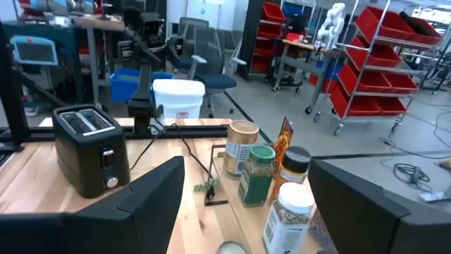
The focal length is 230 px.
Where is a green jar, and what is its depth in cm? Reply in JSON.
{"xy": [256, 178], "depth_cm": 37.7}
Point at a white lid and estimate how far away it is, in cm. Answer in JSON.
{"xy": [294, 197], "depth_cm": 28.7}
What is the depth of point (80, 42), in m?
2.326
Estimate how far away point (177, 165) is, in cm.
9.4
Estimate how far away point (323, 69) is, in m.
3.342
